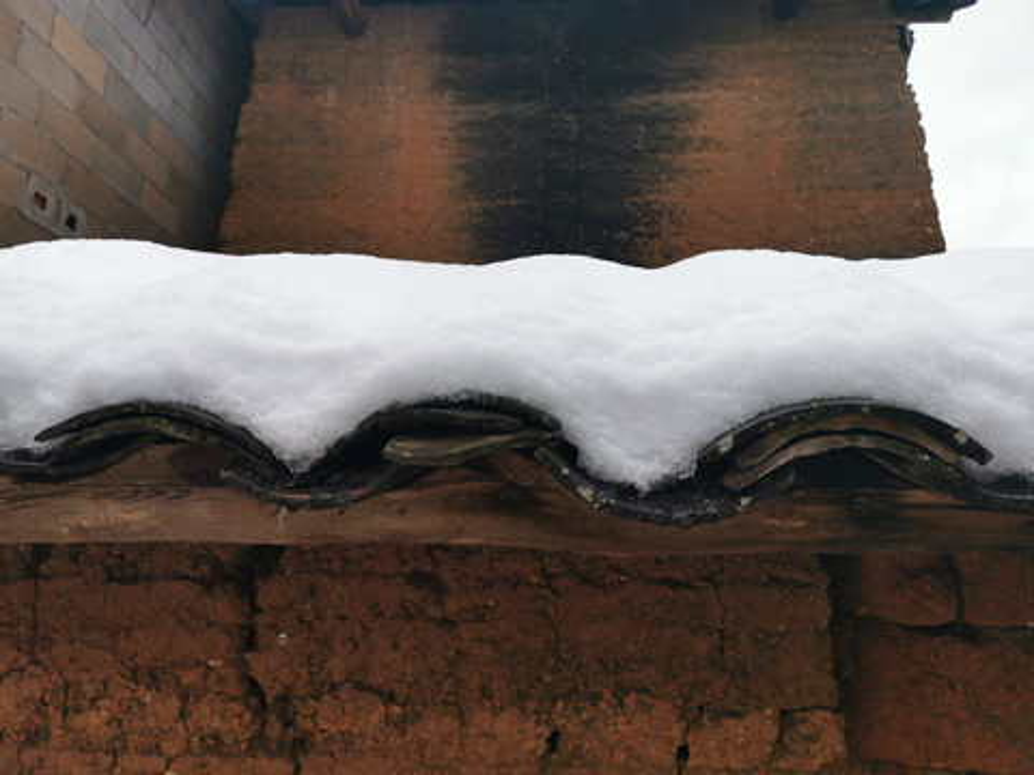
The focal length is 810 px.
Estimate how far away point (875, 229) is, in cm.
355.7
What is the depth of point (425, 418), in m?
1.746
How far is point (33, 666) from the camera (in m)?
2.344
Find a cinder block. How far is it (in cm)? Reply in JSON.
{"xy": [48, 69], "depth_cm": 323.8}
